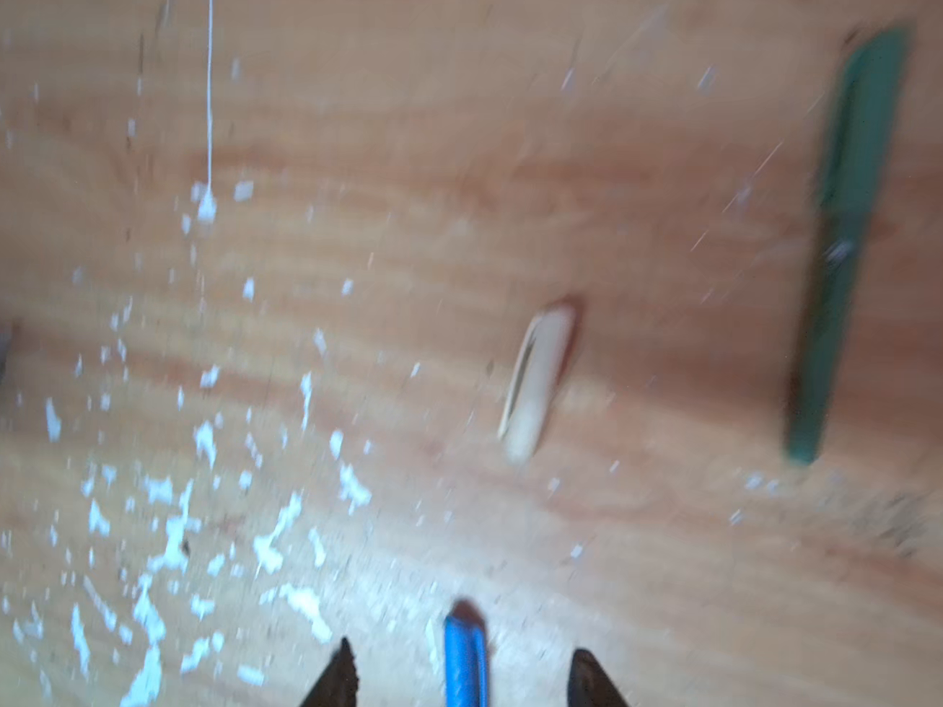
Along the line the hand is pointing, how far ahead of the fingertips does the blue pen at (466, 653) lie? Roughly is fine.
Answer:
Roughly 0.07 m ahead of the tips.
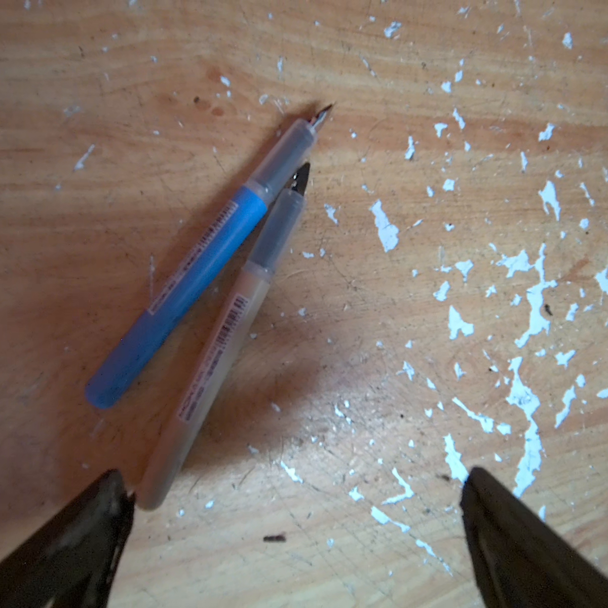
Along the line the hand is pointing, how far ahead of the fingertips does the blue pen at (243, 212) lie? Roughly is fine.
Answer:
Roughly 0.05 m ahead of the tips.
